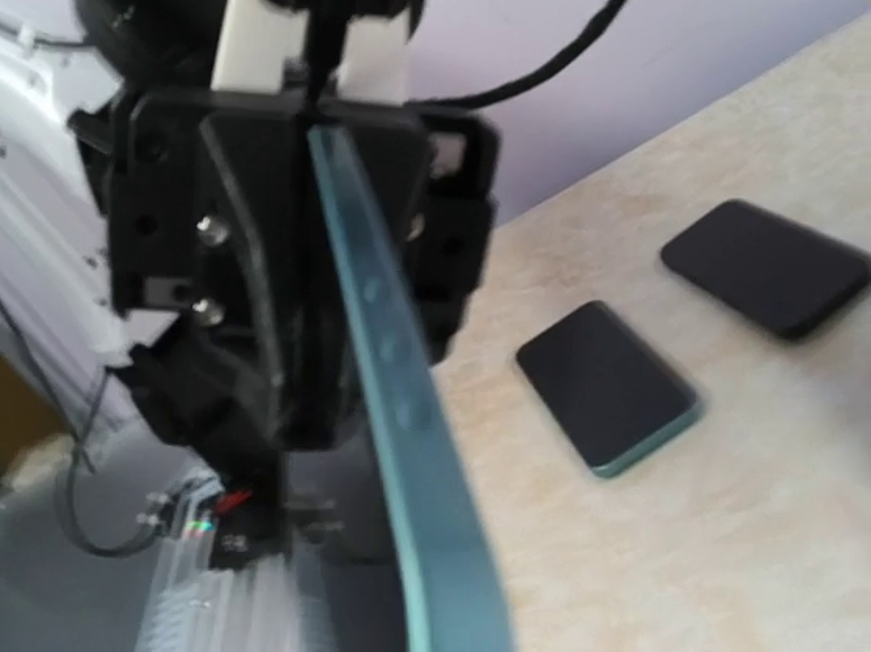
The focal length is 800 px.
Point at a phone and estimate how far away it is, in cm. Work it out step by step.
Location: (615, 397)
Endpoints: (557, 419), (655, 352)
Span in pixels = sqrt((655 - 557)^2 + (419 - 352)^2) = 119 px
Physical span ≈ 6.9 cm
Distance from the camera = focal length * physical span / span in pixels = 800 * 6.9 / 119 = 46.4 cm
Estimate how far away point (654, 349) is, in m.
0.447
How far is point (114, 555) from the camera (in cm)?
61.7
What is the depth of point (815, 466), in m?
0.331
